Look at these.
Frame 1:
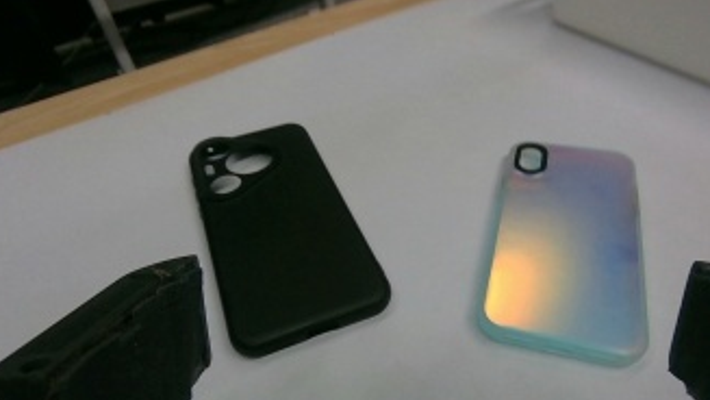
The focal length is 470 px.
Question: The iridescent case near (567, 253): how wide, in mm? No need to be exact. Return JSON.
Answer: {"result_mm": 78}

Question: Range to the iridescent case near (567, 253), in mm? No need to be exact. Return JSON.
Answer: {"result_mm": 247}

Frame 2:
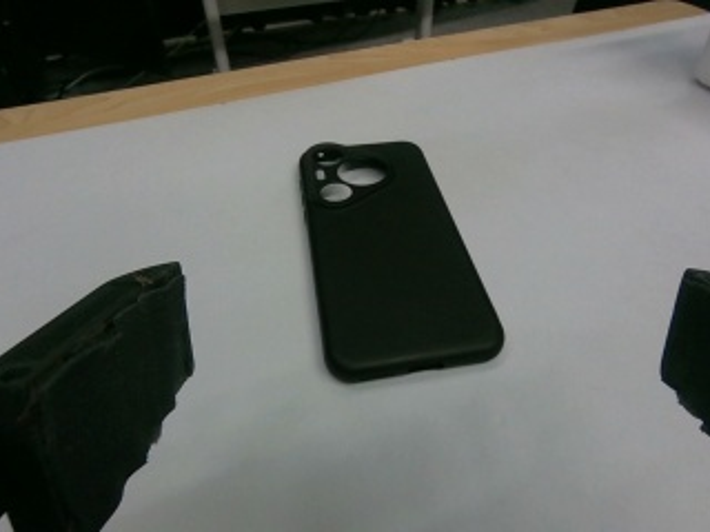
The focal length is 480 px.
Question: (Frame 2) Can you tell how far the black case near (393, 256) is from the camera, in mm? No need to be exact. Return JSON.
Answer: {"result_mm": 236}

